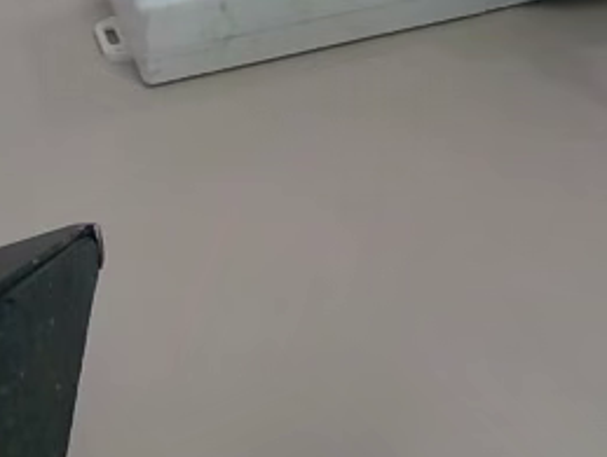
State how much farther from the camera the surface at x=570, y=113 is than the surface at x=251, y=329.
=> 6.3 centimetres
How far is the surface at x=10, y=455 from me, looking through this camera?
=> 7.5 centimetres
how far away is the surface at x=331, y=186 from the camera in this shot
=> 27.1 centimetres
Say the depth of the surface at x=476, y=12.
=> 32.8 centimetres
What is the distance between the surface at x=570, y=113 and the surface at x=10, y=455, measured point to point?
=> 25.2 centimetres
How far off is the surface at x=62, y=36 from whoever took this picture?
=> 31.8 centimetres
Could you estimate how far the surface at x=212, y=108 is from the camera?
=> 29.5 centimetres
